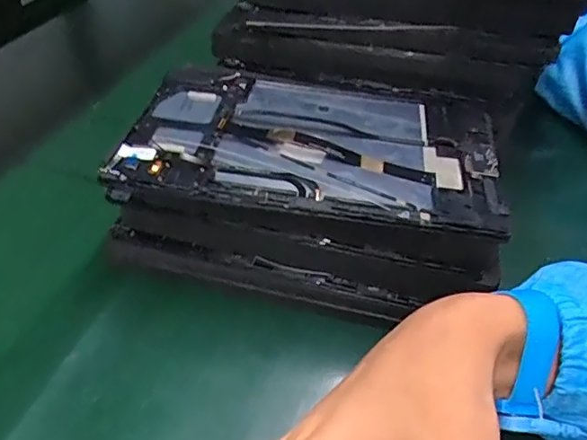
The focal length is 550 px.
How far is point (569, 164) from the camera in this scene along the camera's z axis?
565 mm

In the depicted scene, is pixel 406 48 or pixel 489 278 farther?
pixel 406 48

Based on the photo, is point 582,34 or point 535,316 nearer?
point 535,316

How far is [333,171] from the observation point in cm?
34.7

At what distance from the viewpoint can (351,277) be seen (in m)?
0.348

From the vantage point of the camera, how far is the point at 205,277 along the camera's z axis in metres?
0.370

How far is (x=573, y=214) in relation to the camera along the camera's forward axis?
59.5cm

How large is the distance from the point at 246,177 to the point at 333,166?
5.7 centimetres

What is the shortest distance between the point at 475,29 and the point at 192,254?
0.253m

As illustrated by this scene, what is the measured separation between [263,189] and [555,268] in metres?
0.165

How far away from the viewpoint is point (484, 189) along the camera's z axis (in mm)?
341

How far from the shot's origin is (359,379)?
23.9cm

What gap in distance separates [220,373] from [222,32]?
0.264 meters

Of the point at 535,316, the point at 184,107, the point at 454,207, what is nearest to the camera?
the point at 535,316

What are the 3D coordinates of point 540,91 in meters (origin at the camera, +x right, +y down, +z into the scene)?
(0.241, -0.126, 0.539)

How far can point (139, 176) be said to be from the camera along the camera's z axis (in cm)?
32.5

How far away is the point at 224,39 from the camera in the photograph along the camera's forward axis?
44.4 cm

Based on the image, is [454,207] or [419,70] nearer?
[454,207]

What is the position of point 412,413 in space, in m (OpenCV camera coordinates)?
(0.047, 0.076, 0.218)

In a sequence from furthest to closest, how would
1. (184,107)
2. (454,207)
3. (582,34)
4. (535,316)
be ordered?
1. (582,34)
2. (184,107)
3. (454,207)
4. (535,316)

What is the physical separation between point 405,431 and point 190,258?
0.650 feet

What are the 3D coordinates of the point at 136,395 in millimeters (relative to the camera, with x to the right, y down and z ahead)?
(-91, 101, 319)

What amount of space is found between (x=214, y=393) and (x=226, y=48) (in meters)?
0.272
